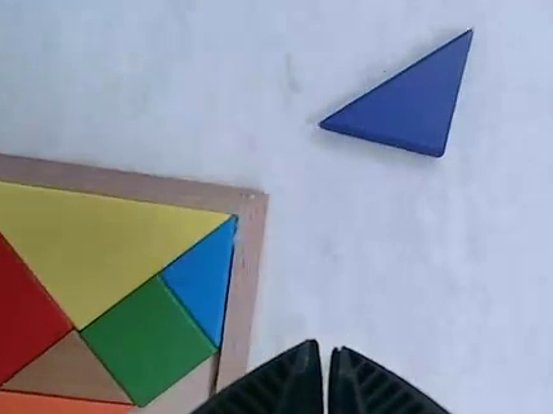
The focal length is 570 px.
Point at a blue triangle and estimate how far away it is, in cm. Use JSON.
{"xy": [408, 99], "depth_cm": 21.9}
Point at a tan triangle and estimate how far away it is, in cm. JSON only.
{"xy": [66, 371], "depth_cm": 21.8}
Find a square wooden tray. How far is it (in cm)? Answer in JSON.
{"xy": [251, 303], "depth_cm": 22.2}
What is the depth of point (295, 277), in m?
0.22
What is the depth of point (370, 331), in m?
0.23
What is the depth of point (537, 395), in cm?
22.9
